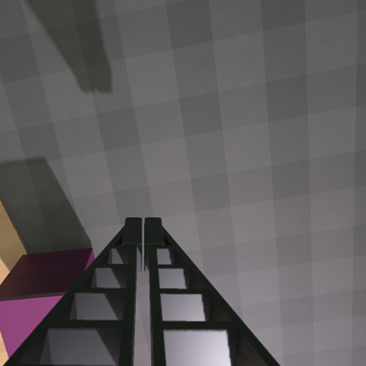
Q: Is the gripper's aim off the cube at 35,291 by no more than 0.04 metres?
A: no
